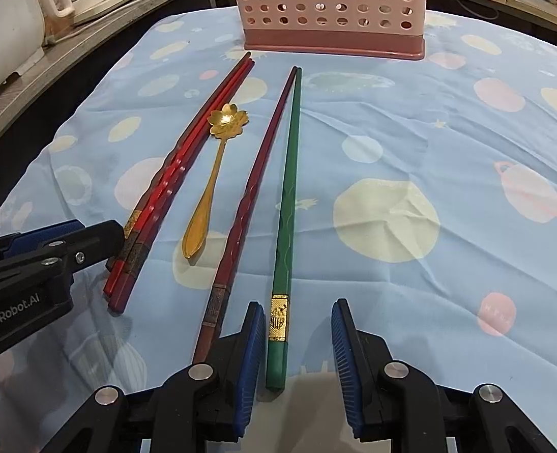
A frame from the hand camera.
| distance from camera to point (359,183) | 16.2 centimetres |
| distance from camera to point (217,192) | 17.6 centimetres |
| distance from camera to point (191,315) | 13.5 centimetres |
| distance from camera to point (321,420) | 10.0 centimetres |
